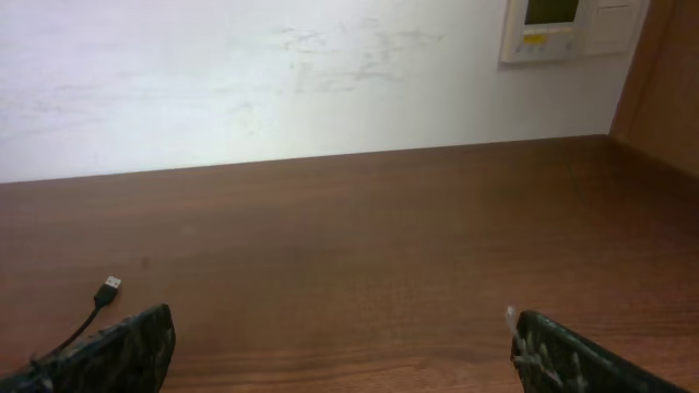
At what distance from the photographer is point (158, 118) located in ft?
1.87

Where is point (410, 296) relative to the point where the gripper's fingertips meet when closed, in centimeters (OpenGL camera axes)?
(6.0, -6.0, -23.9)

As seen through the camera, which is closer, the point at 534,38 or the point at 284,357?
the point at 284,357

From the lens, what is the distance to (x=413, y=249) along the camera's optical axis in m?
0.39

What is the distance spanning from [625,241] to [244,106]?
547mm

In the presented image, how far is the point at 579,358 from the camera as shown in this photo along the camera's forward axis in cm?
7.0

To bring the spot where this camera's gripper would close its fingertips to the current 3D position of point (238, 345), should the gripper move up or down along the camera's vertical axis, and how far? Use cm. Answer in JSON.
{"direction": "down", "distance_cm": 9.1}

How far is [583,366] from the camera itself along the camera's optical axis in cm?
6.8

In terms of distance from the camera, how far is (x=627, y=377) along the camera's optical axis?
6.0 centimetres

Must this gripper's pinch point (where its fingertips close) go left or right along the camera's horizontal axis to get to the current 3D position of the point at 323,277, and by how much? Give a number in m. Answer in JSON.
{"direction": "left", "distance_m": 0.023}

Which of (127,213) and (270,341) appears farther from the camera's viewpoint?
(127,213)

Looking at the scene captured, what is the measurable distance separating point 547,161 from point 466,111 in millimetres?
154

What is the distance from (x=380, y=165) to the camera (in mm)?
588

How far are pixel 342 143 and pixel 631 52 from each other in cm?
51.3

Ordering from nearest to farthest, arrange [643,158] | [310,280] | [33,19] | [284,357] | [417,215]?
[284,357] → [310,280] → [417,215] → [33,19] → [643,158]

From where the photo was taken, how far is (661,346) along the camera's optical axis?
0.28 meters

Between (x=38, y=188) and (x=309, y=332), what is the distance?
0.56 meters

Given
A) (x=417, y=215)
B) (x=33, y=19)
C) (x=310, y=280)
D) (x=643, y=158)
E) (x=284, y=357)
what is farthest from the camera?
(x=643, y=158)

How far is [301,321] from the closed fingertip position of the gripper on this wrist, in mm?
235

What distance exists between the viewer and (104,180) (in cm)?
58.8

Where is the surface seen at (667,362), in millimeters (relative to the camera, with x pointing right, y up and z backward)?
(240, -125, -263)

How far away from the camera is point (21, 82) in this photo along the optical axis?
0.53 m

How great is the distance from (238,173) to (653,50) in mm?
702

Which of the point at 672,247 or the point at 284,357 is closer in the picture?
the point at 284,357

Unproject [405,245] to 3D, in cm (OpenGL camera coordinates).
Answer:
(6.7, -5.6, -40.1)

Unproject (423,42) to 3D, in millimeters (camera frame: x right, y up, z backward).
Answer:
(121, 241, -556)

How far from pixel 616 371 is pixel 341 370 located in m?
0.24
